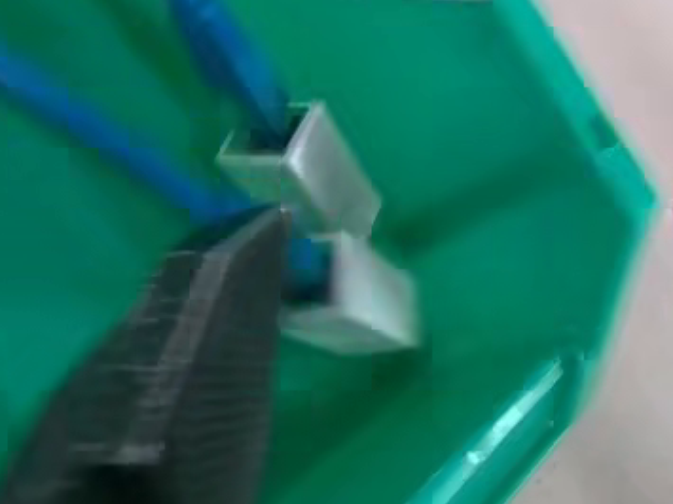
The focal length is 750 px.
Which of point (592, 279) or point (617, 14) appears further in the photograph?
point (617, 14)

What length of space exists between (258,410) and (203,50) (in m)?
0.103

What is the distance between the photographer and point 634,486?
8.49 inches

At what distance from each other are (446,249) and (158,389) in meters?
0.131

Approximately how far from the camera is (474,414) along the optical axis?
0.150m

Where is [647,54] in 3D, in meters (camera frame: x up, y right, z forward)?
(0.082, 0.129, 0.294)

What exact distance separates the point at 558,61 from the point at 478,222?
0.147 feet

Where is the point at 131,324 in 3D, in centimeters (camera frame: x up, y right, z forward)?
(-0.6, -1.8, 7.2)

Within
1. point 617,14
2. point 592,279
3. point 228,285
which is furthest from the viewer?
point 617,14

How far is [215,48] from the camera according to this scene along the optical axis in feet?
0.536

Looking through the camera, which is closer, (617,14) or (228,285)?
(228,285)

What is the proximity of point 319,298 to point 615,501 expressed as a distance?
4.45 inches

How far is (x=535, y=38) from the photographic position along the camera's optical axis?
150 millimetres

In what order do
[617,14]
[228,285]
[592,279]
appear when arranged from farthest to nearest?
[617,14], [592,279], [228,285]

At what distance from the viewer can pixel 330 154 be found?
181 mm

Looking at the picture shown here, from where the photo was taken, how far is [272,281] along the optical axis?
93 mm

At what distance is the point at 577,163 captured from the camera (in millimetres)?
151

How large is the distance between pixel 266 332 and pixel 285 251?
1.4 cm

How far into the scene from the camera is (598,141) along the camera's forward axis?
0.489ft

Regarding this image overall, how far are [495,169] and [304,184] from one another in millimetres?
44

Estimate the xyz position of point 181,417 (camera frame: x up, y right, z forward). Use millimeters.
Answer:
(-13, -12, 64)

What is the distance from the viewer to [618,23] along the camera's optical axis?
29.2cm
